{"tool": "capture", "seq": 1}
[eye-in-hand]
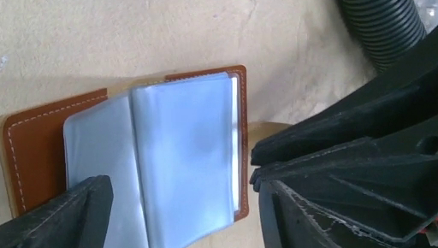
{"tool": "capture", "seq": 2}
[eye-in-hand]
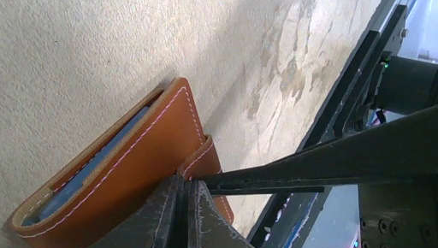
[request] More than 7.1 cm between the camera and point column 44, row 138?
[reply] yes
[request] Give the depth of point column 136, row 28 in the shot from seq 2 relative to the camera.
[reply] 12.7 cm
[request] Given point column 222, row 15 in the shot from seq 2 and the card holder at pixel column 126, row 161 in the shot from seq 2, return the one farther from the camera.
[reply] point column 222, row 15 in the shot from seq 2
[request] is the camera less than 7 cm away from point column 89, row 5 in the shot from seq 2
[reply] no
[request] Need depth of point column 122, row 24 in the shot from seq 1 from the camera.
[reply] 17.9 cm
